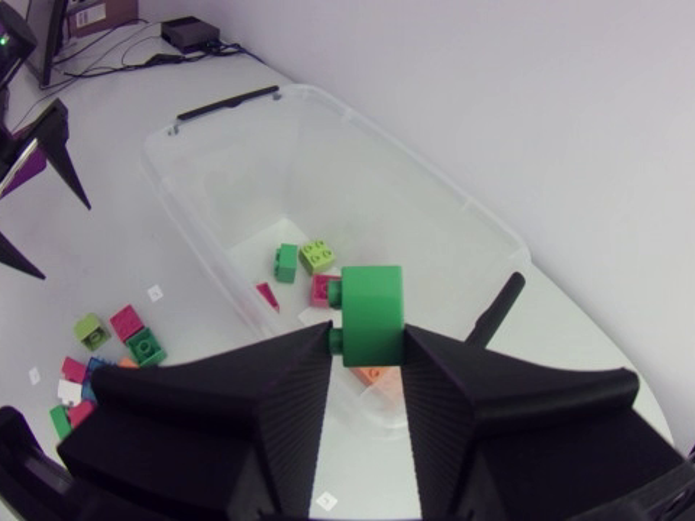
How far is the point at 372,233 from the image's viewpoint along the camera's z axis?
33.7cm

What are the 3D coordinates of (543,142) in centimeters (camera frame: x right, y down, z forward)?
(28.0, -16.8, 39.0)

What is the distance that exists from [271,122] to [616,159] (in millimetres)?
440

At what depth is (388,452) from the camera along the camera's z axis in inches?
11.23

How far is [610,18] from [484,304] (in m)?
0.40

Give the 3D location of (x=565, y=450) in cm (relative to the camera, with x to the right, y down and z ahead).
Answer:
(3.2, 2.9, 3.5)

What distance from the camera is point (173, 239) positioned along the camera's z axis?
14.74 inches

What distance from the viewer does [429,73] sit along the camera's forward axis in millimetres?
460

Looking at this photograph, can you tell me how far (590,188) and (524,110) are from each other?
0.15m

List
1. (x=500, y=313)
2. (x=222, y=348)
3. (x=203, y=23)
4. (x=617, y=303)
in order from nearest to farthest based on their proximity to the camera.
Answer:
1. (x=500, y=313)
2. (x=222, y=348)
3. (x=617, y=303)
4. (x=203, y=23)

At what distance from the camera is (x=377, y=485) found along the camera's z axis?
26.3cm

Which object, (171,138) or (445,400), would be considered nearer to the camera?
(445,400)

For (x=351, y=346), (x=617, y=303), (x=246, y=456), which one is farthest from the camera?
(x=617, y=303)

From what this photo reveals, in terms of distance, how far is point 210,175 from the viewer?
0.29 m

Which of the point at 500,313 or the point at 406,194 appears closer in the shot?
the point at 500,313

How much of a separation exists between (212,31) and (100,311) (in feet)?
2.64

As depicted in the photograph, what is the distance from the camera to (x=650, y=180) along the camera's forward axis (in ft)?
0.95

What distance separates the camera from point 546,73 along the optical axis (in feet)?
1.09

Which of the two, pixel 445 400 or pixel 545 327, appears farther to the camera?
pixel 545 327

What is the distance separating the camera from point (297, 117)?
1.067ft

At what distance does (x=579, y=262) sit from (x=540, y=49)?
331 mm

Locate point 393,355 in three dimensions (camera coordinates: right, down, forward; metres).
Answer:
(0.014, 0.030, 0.100)

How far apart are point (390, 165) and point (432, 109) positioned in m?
0.28
